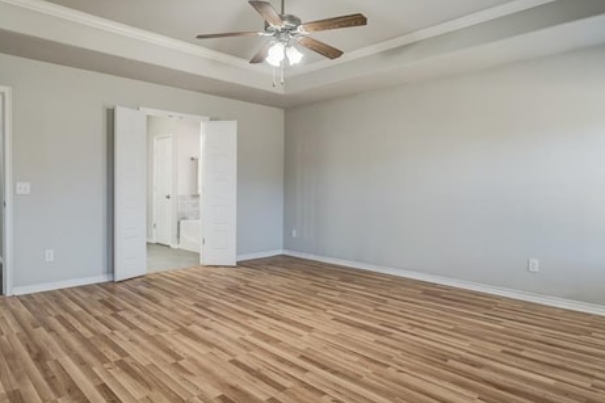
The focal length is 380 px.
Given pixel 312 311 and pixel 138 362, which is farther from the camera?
pixel 312 311

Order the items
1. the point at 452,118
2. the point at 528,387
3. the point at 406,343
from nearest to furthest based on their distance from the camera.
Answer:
1. the point at 528,387
2. the point at 406,343
3. the point at 452,118

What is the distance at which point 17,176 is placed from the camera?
3.91m

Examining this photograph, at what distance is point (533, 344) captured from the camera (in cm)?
316

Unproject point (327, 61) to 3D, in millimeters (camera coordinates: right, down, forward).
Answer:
(313, -1853, 5028)

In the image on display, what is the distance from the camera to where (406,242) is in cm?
531

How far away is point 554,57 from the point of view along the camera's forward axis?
13.6ft

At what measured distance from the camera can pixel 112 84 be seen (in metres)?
4.59

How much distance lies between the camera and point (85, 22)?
3581 mm

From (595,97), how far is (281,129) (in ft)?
14.1

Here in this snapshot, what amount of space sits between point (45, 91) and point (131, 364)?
10.8 ft

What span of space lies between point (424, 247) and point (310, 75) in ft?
9.17

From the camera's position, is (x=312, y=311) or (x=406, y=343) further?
(x=312, y=311)

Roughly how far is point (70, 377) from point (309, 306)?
221 centimetres

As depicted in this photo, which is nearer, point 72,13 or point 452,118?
point 72,13

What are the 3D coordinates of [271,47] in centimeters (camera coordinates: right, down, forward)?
(-28, -131, 321)

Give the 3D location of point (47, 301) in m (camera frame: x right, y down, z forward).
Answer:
(-2.63, 1.03, 3.78)

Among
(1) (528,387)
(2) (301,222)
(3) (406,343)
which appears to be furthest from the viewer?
(2) (301,222)

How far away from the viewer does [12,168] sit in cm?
387

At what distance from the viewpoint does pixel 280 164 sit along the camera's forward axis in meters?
6.77

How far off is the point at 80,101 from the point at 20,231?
5.35ft

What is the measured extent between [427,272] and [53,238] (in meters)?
4.59

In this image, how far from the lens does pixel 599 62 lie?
3.92m
